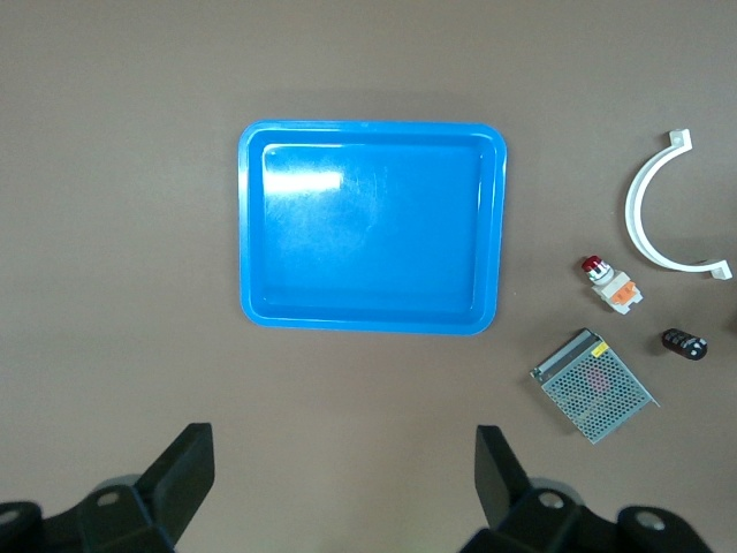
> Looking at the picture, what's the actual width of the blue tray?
Around 13.0 in across.
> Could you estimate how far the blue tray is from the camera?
The blue tray sits about 23.2 in away.
